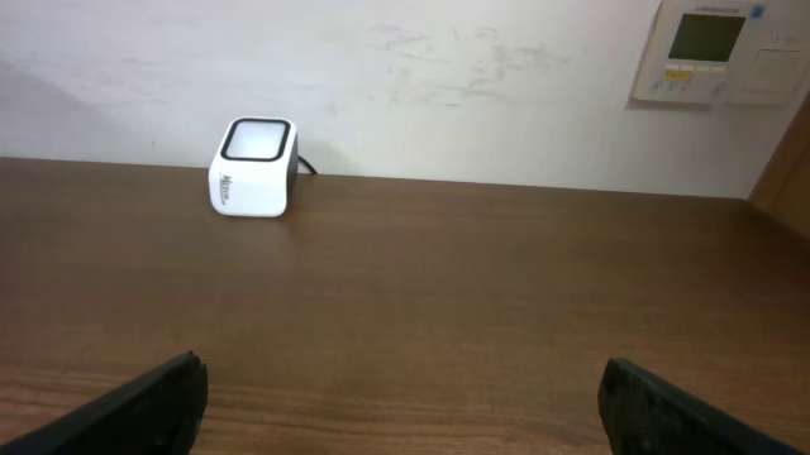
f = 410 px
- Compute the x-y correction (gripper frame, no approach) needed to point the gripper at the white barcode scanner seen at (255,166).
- The in-plane displacement from the gripper axis to the white barcode scanner seen at (255,166) amounts to 17.3 centimetres to the left and 6.3 centimetres down.
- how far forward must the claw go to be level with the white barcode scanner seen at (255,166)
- The white barcode scanner seen at (255,166) is 39.0 centimetres ahead.
